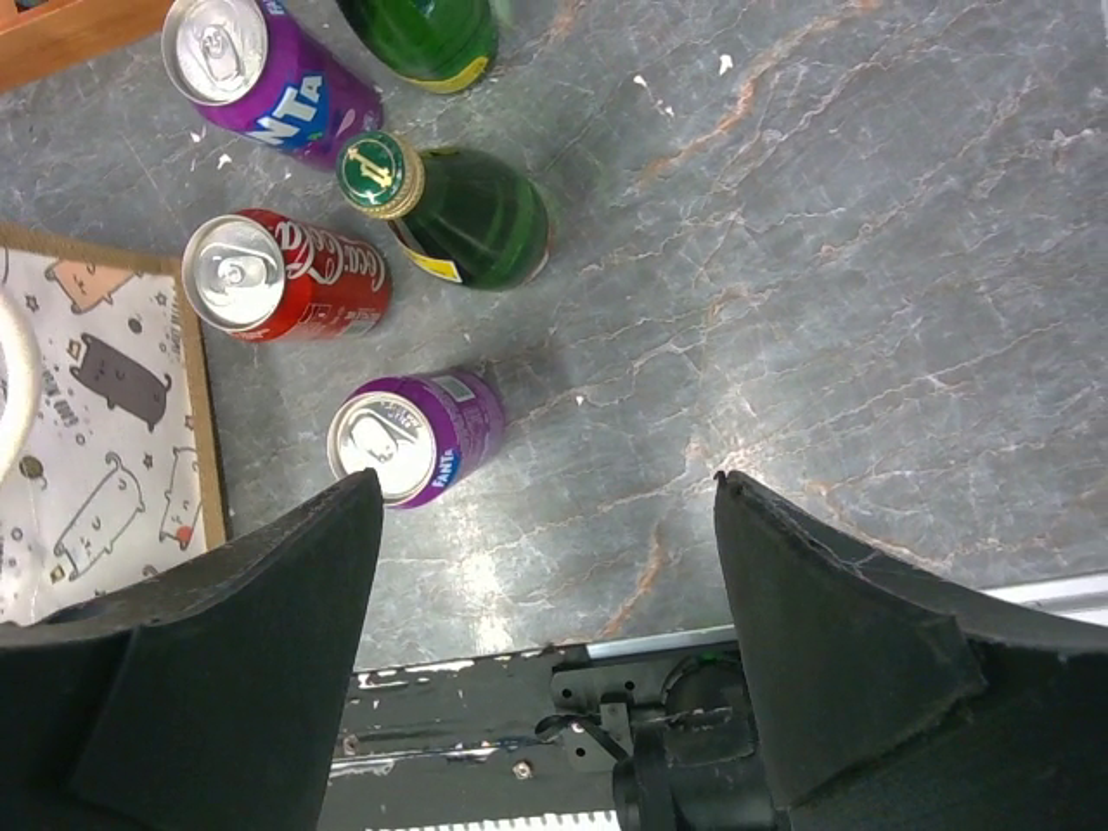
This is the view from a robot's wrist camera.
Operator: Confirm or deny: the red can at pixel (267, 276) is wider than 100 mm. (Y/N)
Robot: N
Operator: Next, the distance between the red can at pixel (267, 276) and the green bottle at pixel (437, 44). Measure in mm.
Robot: 142
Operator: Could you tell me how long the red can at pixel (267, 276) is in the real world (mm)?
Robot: 114
